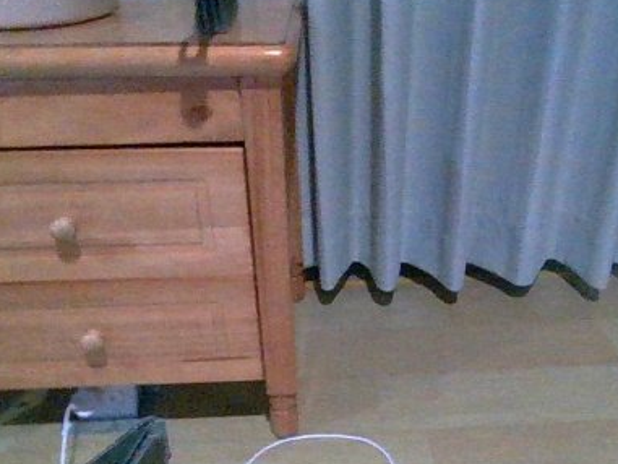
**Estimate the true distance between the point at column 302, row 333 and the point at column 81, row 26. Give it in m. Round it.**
0.55 m

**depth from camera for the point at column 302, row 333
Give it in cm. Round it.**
106 cm

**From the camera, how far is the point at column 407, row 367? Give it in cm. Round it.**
100 cm

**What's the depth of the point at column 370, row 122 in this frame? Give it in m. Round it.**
0.94 m

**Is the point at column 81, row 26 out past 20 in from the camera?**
Yes

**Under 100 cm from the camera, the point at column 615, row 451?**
Yes

